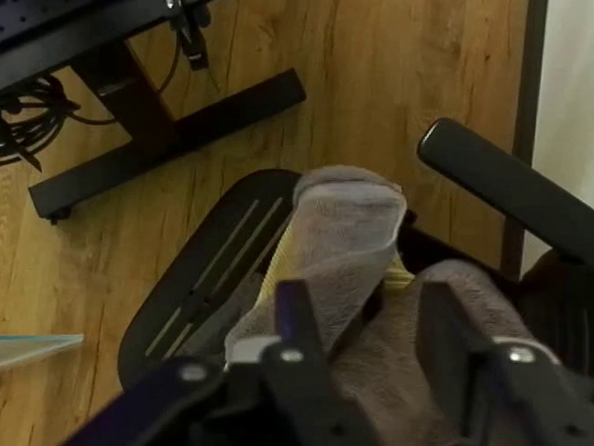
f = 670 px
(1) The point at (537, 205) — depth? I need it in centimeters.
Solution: 70.2 centimeters
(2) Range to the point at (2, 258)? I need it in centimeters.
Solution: 145.9 centimeters
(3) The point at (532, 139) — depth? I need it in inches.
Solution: 55.8 inches
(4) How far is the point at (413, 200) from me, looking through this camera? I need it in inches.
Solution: 57.5 inches
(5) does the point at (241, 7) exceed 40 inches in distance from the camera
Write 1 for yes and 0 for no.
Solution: 1
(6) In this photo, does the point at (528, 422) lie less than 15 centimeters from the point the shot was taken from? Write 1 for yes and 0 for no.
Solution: 1
